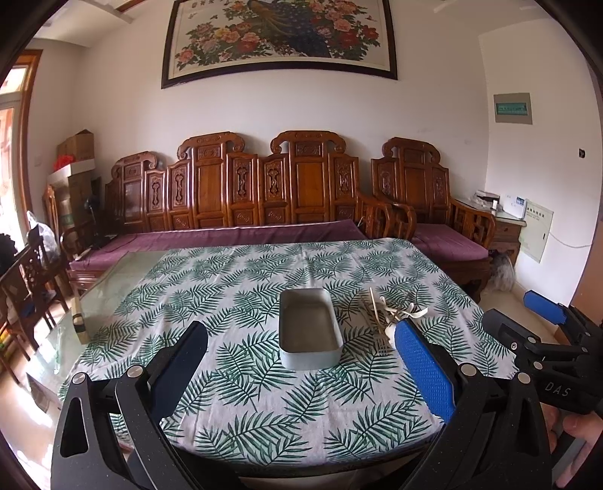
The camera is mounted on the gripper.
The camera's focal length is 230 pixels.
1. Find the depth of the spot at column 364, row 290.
0.66 m.
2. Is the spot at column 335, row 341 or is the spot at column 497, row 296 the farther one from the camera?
The spot at column 497, row 296.
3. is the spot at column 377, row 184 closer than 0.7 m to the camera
No.
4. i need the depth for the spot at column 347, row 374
0.40 m.
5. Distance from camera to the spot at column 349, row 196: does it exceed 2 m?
No.
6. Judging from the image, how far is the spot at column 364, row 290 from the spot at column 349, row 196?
1.06 m.
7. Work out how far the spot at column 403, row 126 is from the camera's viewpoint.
1.46 m.
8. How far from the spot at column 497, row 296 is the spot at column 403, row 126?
1.52 m.
